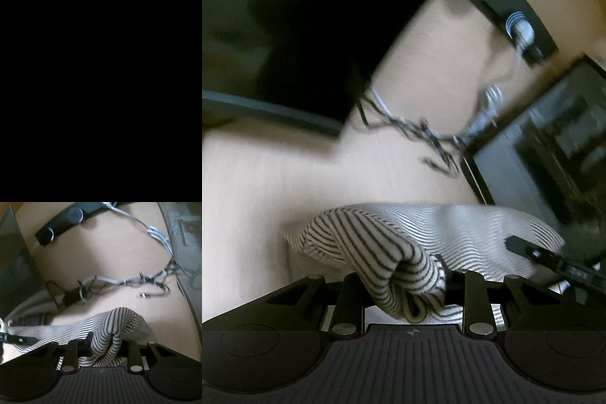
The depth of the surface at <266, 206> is 212 mm.
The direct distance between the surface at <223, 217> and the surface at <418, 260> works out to 201 mm.
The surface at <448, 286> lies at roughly 97 mm from the camera.
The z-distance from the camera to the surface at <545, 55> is 359 mm.
